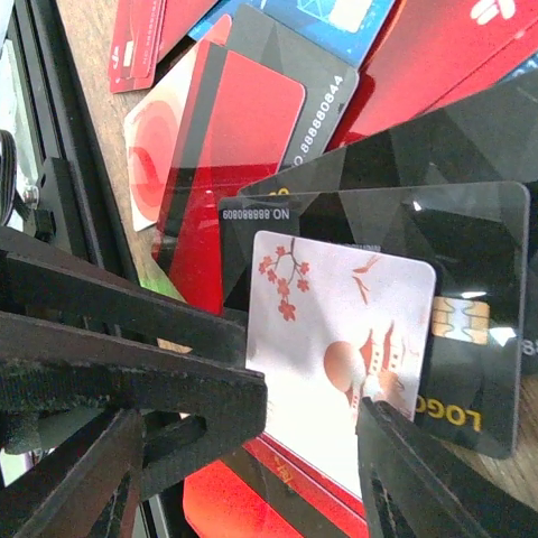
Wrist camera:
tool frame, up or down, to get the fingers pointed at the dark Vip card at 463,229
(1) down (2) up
(2)
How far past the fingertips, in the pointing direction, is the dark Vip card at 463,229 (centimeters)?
1.1cm
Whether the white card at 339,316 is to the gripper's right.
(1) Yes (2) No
(1)
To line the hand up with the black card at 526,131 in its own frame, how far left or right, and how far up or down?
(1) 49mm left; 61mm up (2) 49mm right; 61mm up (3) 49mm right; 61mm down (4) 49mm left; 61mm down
(2)
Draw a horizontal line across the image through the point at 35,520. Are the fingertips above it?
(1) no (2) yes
(2)
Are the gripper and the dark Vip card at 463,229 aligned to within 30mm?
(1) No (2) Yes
(1)
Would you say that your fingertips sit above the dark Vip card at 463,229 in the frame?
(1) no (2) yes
(1)
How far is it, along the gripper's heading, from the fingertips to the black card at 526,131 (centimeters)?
1.0cm
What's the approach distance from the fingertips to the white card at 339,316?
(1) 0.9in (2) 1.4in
(1)
